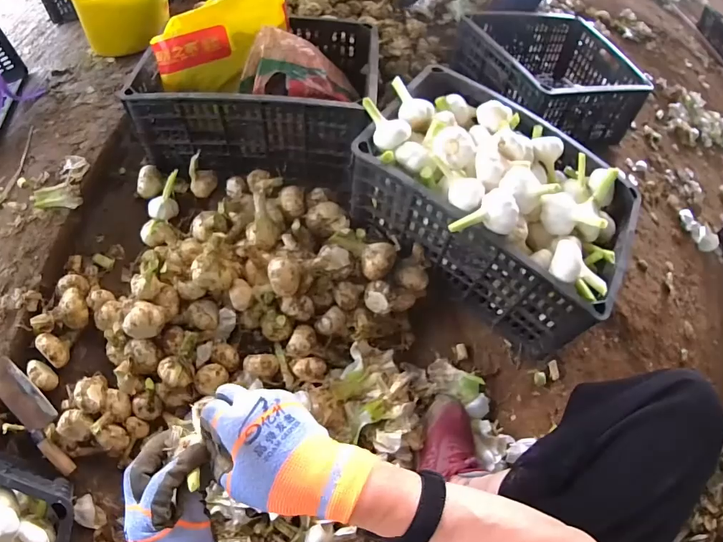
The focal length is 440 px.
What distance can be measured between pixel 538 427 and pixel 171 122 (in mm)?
841

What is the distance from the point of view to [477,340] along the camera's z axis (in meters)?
0.761

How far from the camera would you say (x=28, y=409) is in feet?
1.763

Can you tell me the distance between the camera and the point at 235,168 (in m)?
0.828

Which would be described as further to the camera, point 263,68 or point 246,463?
point 263,68

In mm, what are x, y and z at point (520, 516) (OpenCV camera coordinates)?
(133, 177, 287)

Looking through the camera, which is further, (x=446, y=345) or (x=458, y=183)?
(x=446, y=345)

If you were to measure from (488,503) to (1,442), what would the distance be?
2.432ft

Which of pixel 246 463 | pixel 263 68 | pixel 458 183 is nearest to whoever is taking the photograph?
pixel 246 463

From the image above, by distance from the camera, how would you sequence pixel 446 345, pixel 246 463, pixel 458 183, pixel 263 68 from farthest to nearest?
pixel 446 345 > pixel 263 68 > pixel 458 183 > pixel 246 463

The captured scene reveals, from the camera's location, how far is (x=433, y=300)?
76.3cm

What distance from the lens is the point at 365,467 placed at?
0.296 metres

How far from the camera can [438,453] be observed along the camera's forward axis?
60.0 centimetres

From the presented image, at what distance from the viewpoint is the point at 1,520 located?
0.316 meters

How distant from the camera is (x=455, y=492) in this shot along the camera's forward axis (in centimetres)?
30.4

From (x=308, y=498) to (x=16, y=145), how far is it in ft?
3.170

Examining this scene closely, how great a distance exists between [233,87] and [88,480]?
2.470 ft

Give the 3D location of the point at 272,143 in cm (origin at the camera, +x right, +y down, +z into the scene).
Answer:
(-15.2, -23.6, 77.2)

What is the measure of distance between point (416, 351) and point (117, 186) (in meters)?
0.692

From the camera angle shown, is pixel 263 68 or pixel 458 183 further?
pixel 263 68

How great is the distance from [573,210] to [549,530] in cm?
47.1

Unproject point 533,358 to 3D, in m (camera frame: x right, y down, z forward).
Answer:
(0.311, 0.139, 0.733)

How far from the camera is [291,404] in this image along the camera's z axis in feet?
1.051
